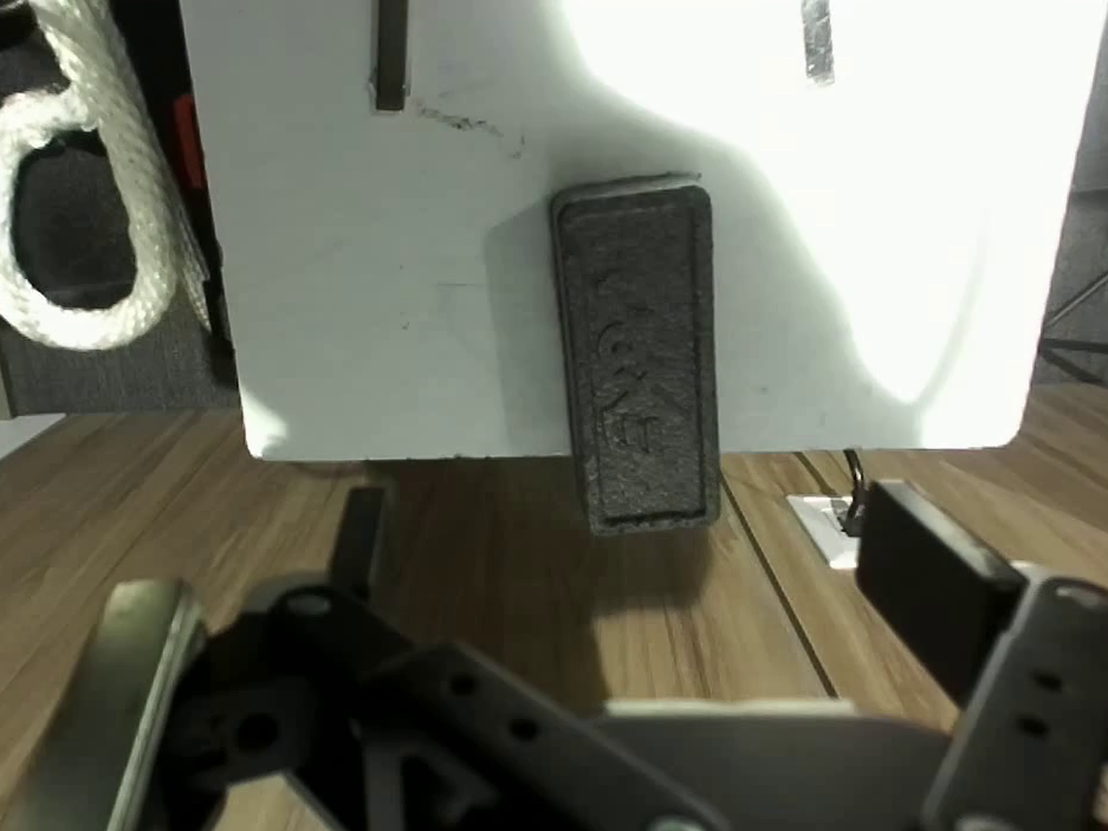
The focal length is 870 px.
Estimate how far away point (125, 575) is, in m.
0.848
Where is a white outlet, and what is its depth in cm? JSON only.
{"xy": [825, 526], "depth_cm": 85.3}
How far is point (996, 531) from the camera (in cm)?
83.2
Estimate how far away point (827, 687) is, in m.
0.627
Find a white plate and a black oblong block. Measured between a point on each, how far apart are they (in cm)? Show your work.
White plate: at (381, 294), depth ~ 32.6 cm
Black oblong block: at (636, 355), depth ~ 30.4 cm
Gap across the image ~ 9.5 cm
Depth gap = 32.6 - 30.4 = 2.2 cm
Straight-line distance = sqrt(gap across the image**2 + depth gap**2) = sqrt(9.5**2 + 2.2**2) = 9.8 cm
